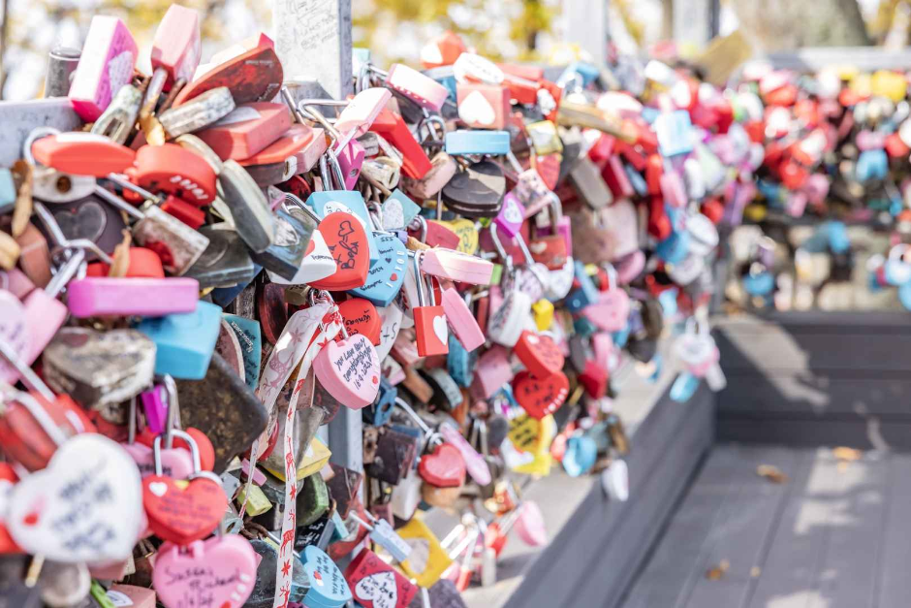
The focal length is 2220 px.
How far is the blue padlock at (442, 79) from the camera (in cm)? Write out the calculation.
Edges: (427, 69), (454, 103)
Actual size ≈ 2.8 cm
Apparent size = √((454 - 427)² + (103 - 69)²) = 43 px
Depth = focal length · actual size / apparent size = 2220 · 2.8 / 43 = 144.6 cm
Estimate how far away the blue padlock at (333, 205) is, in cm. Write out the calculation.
Edges: (310, 194), (379, 256)
Actual size ≈ 4.9 cm
Apparent size = √((379 - 310)² + (256 - 194)²) = 93 px
Depth = focal length · actual size / apparent size = 2220 · 4.9 / 93 = 117.0 cm
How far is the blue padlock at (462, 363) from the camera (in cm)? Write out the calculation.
Edges: (450, 333), (468, 387)
Actual size ≈ 3.7 cm
Apparent size = √((468 - 450)² + (387 - 333)²) = 57 px
Depth = focal length · actual size / apparent size = 2220 · 3.7 / 57 = 144.1 cm
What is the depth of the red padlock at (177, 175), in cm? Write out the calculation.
Edges: (129, 169), (216, 195)
Actual size ≈ 4.3 cm
Apparent size = √((216 - 129)² + (195 - 169)²) = 91 px
Depth = focal length · actual size / apparent size = 2220 · 4.3 / 91 = 104.9 cm
